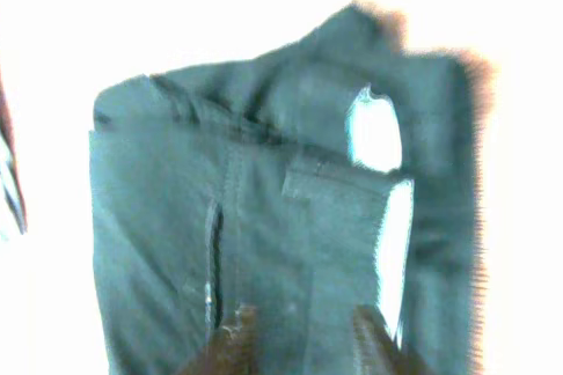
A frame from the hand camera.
Compute the lateral displacement of the black garment at (225, 196) from the center of the fingertips. Report lengths in centimetres. Round it. Just the number. Count right as positive. -5
6 centimetres forward along the gripper axis — would that still leave it short of the black garment at (225, 196)? Reply YES or NO. YES.
